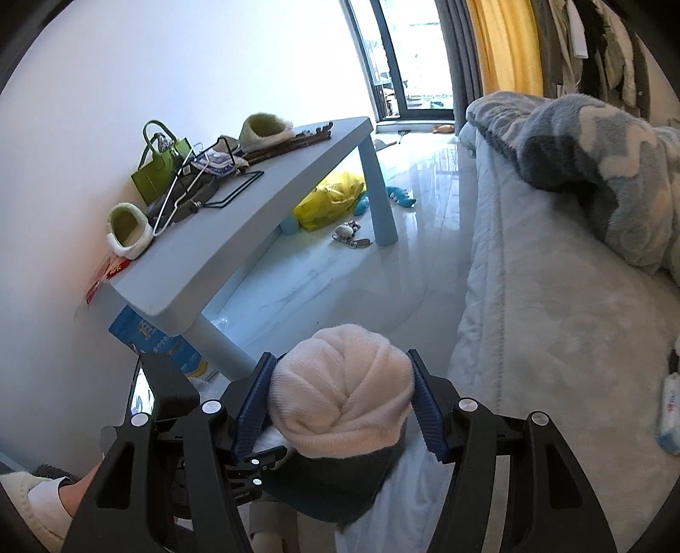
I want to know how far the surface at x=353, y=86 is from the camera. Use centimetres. About 153.3 cm
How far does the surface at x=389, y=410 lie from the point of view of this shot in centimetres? About 8.8 cm
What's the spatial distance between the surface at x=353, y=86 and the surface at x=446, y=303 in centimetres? About 176.8 cm
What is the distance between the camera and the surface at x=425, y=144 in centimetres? About 153.2 cm
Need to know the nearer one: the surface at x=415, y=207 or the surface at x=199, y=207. The surface at x=199, y=207
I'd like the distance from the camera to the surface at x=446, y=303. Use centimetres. About 70.4 cm
